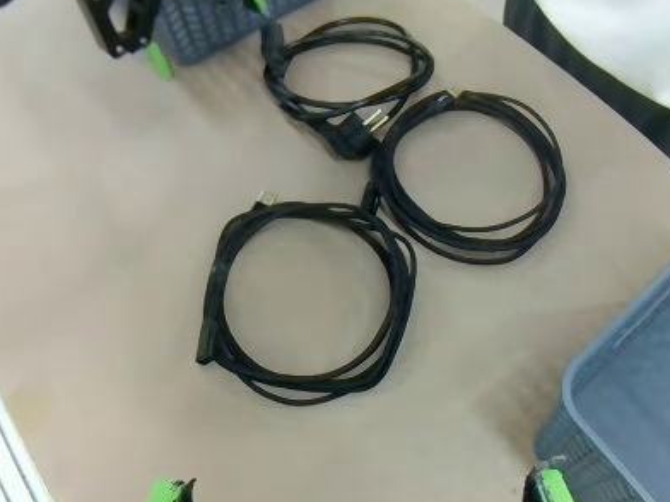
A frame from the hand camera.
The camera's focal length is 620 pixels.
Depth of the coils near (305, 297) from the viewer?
Maybe 47.6 cm.
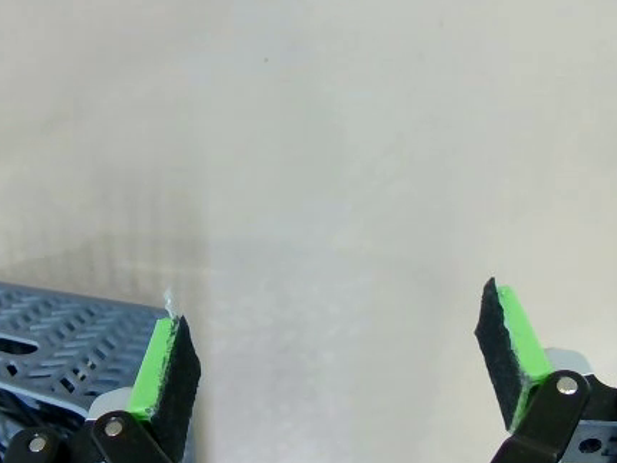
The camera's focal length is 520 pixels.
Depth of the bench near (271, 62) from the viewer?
Maybe 27.9 cm.
